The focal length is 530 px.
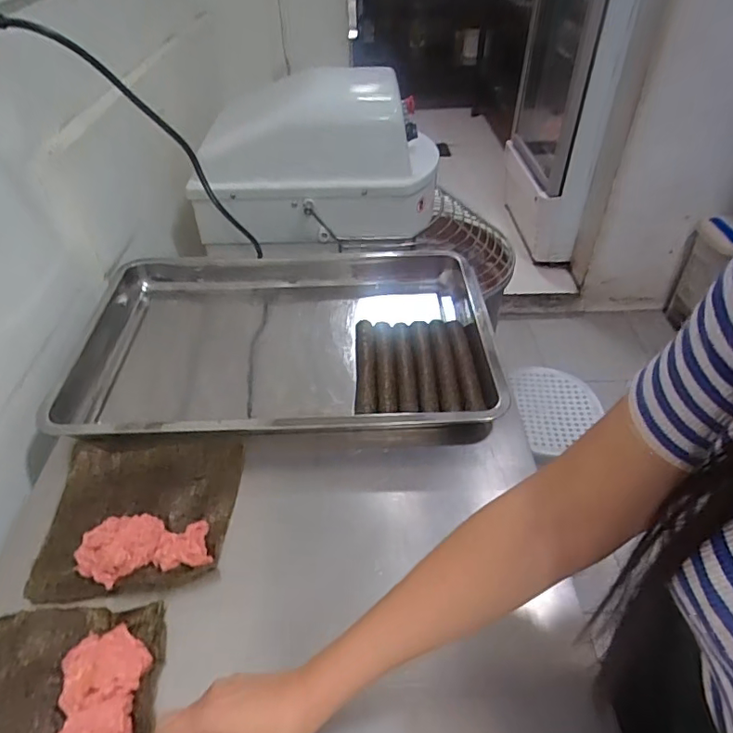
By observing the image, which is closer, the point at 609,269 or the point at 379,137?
the point at 379,137

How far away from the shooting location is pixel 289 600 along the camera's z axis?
0.567 m

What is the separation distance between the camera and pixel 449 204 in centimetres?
135.9

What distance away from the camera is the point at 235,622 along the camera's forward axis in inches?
21.38

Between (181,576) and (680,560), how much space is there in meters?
0.467

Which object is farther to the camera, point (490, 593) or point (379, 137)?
point (379, 137)

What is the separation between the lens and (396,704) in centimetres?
46.4

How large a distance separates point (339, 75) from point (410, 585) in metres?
1.051

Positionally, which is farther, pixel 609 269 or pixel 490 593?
pixel 609 269

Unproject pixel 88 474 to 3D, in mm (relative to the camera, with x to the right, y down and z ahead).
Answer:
(-333, 130, 634)

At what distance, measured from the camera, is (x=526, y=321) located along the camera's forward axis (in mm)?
2100

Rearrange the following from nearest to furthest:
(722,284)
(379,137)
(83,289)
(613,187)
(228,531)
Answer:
(722,284) → (228,531) → (83,289) → (379,137) → (613,187)

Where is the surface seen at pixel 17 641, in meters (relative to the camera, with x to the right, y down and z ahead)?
(-0.331, 0.260, 0.501)

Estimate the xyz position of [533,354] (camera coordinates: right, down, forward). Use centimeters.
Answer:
(68.2, -4.7, 215.5)

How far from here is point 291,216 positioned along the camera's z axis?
3.595ft

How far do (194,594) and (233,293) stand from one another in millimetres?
522

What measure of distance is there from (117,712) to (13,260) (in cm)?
54.7

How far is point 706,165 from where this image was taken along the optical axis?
1620mm

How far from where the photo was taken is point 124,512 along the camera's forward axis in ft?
1.991

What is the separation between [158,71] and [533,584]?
1.222m

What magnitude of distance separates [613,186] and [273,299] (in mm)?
1368

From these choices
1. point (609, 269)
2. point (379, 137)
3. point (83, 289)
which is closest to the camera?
point (83, 289)

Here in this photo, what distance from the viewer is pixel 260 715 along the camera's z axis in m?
0.376
